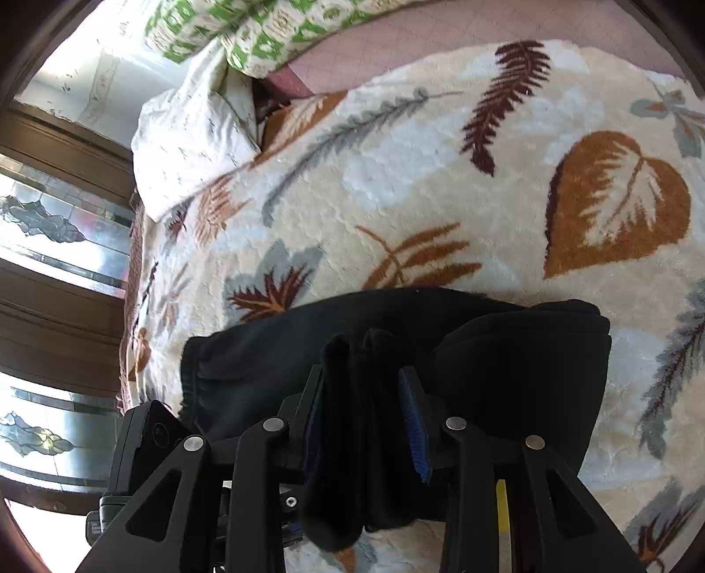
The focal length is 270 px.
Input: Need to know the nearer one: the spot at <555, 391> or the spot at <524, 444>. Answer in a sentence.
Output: Measured from the camera, the closer of the spot at <555, 391> and the spot at <524, 444> is the spot at <524, 444>.
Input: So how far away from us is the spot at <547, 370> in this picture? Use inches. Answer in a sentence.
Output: The depth of the spot at <547, 370> is 4.3 inches.
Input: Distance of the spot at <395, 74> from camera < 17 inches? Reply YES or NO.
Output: YES
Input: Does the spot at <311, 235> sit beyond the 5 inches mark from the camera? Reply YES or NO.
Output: YES
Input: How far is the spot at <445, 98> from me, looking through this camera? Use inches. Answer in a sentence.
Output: By my estimate, the spot at <445, 98> is 7.9 inches from the camera.
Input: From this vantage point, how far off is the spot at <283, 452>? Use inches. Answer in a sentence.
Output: The depth of the spot at <283, 452> is 2.7 inches.
